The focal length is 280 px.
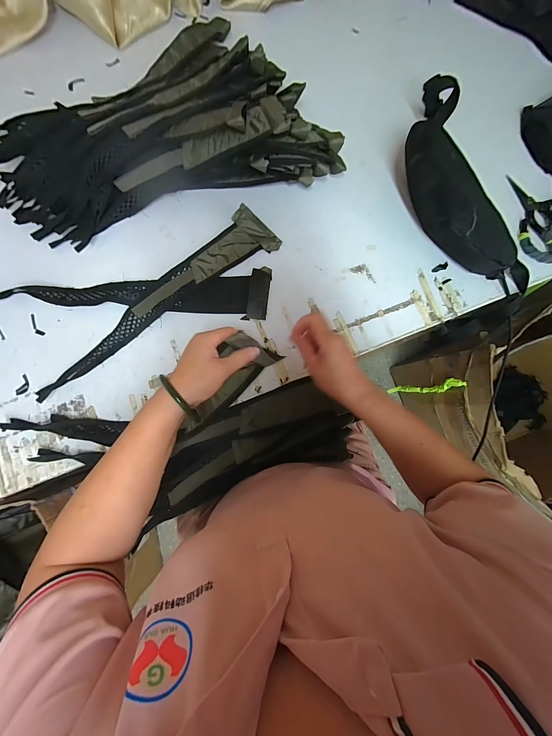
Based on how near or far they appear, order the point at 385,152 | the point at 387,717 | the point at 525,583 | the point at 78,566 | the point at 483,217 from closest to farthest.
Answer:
the point at 387,717
the point at 525,583
the point at 78,566
the point at 483,217
the point at 385,152

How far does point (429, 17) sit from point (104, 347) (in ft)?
2.960

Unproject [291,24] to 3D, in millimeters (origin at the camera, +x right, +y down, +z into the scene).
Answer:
(32, -681, 554)

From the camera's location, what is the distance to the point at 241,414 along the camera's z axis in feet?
1.520

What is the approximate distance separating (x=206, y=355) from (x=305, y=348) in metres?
0.128

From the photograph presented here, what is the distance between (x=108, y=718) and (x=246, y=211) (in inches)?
23.49

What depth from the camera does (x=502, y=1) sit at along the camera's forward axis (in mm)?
545

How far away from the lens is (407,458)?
13.98 inches

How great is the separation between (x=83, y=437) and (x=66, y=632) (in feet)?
0.954

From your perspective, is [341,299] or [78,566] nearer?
[78,566]

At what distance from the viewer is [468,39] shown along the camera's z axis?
1.797ft

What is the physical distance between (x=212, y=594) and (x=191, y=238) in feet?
1.702

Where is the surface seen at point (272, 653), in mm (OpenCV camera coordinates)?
(-2, 181, 180)

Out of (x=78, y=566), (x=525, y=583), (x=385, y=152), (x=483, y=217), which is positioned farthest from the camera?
(x=385, y=152)

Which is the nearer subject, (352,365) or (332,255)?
(352,365)

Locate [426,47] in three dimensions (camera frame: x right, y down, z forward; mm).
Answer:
(300, -639, 549)

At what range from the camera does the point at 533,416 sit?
1.103 m

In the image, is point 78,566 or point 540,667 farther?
point 78,566

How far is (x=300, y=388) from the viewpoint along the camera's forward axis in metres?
0.481

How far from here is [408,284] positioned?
1.640ft

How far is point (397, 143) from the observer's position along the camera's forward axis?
528mm

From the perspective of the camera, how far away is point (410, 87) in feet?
1.782

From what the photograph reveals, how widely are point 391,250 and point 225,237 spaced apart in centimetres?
30.3
